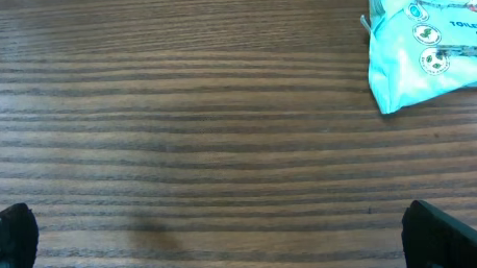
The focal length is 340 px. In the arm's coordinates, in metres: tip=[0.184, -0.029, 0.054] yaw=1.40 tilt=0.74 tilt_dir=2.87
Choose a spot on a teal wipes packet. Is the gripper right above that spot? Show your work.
Teal wipes packet: at (467, 28)
Spot straight below the gripper: (212, 212)
Offset right in the picture: about 0.129 m
Offset up in the picture: about 0.091 m
Picture right, in the arm's axes = (cos(yaw), sin(yaw)) = (cos(1.40), sin(1.40)) = (0.170, 0.985)
Picture up, in the arm's axes = (-sin(yaw), cos(yaw)) = (-0.985, 0.170)
Move = offset right * picture right + offset up * picture up = 0.129 * (0.170, 0.985) + 0.091 * (-0.985, 0.170) = (-0.068, 0.143) m
New position = tip + move = (0.184, -0.029) + (-0.068, 0.143) = (0.116, 0.114) m
Length of the move = sqrt((-0.068)^2 + 0.143^2) = 0.158 m
Lined up (within 0.02 m)? 0.158 >= 0.02, so no
